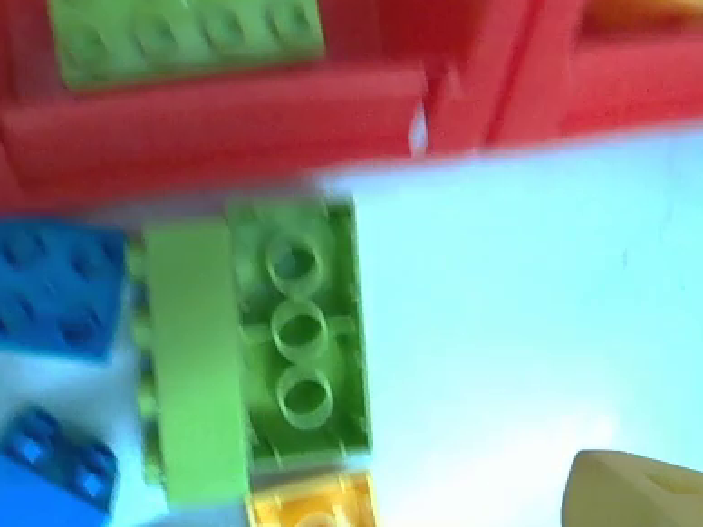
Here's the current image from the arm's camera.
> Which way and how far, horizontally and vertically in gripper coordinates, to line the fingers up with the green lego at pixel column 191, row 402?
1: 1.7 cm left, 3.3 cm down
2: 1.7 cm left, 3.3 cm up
1
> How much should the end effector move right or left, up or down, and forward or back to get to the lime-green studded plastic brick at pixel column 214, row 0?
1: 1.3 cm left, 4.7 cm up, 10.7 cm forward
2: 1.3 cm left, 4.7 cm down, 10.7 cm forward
1
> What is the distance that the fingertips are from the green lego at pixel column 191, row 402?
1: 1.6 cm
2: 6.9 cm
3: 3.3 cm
2
